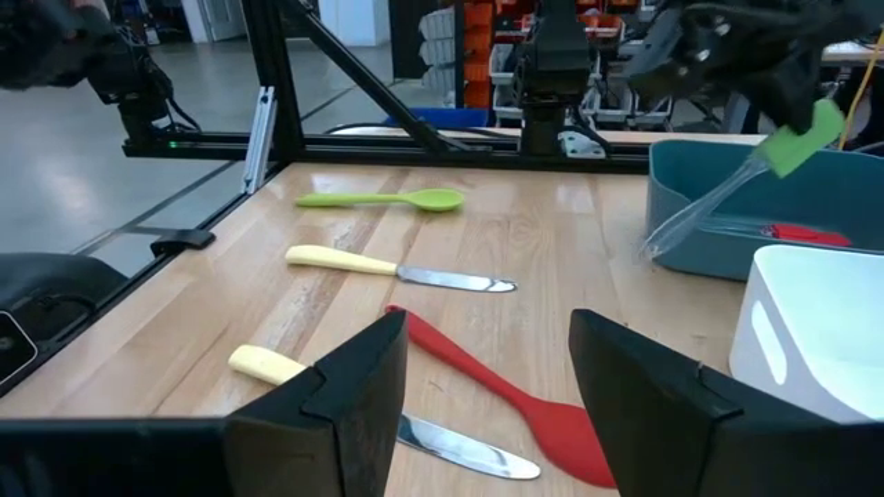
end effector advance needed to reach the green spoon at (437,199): 40 centimeters
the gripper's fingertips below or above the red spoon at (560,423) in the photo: Above
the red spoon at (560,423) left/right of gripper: Right
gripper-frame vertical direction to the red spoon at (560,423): Down
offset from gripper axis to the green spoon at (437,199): 2 centimeters to the left and 7 centimeters down
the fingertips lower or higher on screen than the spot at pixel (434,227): Lower
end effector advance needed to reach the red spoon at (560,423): 12 centimeters
